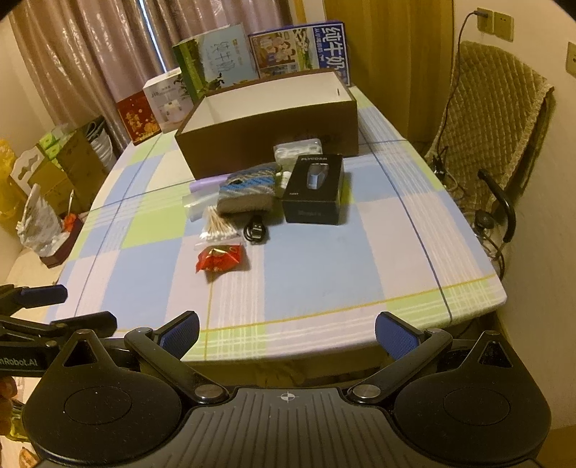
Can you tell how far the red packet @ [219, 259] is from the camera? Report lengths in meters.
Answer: 0.367 metres
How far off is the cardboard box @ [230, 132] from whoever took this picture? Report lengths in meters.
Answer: 0.451 metres
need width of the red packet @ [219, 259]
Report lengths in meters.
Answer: 0.038 metres
